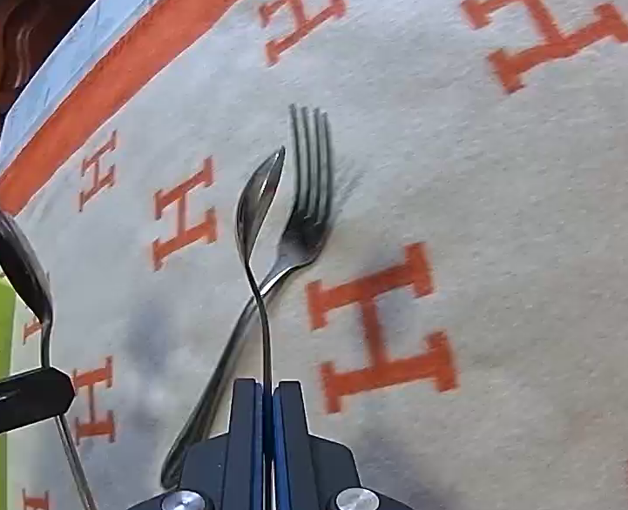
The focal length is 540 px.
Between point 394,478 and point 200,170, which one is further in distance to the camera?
point 200,170

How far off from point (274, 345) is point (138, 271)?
0.329 feet

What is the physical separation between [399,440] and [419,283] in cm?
4.3

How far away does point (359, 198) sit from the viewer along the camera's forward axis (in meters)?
0.167

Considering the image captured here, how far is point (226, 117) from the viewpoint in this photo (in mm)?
226

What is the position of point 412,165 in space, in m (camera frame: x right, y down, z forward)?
(0.030, -0.027, 0.157)

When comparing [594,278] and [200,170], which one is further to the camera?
[200,170]

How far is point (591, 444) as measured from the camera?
10.3 cm

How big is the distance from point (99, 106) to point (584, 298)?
0.324m

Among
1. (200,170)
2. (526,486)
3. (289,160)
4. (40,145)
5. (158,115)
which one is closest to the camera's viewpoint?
(526,486)

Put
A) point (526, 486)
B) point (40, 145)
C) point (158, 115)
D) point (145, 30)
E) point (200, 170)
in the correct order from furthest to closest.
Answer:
1. point (40, 145)
2. point (145, 30)
3. point (158, 115)
4. point (200, 170)
5. point (526, 486)

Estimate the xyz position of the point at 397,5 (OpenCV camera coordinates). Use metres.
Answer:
(0.032, -0.090, 0.177)

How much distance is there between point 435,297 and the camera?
141 millimetres

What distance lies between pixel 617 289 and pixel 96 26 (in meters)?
0.448

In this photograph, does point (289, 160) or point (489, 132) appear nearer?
point (489, 132)

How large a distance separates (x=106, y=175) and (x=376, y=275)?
20.4 centimetres

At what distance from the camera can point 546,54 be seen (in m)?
0.135

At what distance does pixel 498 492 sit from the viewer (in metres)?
0.114

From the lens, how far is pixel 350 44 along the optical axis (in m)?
0.188

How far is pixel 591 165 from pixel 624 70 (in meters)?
0.029

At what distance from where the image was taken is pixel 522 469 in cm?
11.2

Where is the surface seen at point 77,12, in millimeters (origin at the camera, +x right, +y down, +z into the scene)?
(-433, -462, 857)

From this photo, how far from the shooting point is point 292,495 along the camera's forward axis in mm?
76
